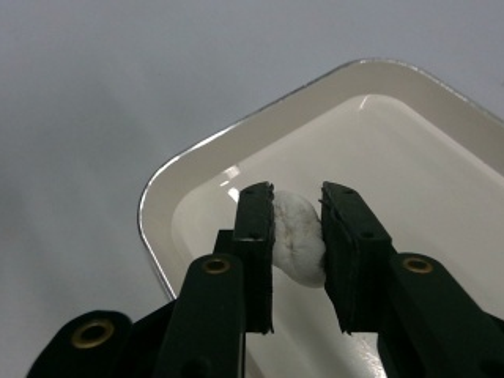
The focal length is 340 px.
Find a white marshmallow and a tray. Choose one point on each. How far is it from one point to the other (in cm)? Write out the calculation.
White marshmallow: pixel (298, 249), depth ~ 9.0 cm
Tray: pixel (482, 203), depth ~ 14.2 cm
Gap across the image ~ 8.2 cm
Depth gap = 14.2 - 9.0 = 5.2 cm
Distance = sqrt(gap across the image**2 + depth gap**2) = sqrt(8.2**2 + 5.2**2) = 9.7 cm
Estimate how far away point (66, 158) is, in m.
0.18
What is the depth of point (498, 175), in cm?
14.8
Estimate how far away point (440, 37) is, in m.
0.21
